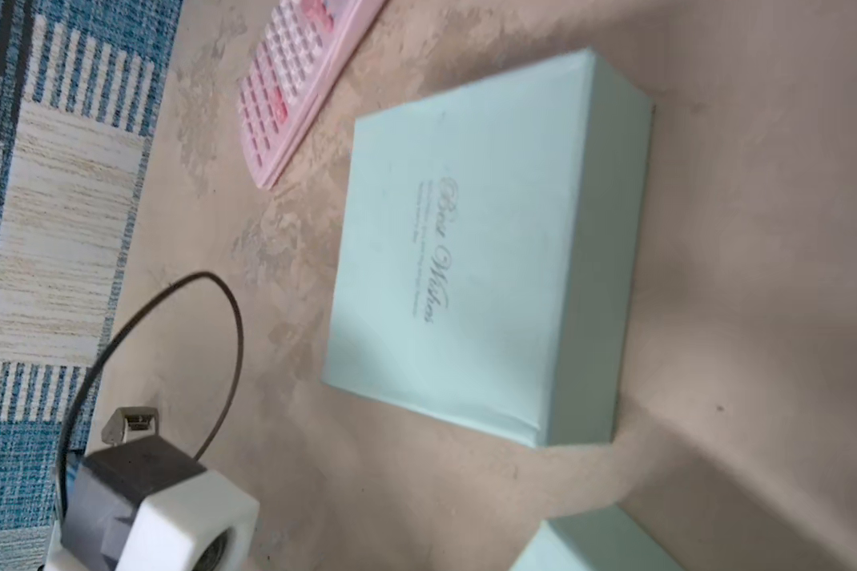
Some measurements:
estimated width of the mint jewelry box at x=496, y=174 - 95 millimetres
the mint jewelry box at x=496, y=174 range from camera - 147 millimetres
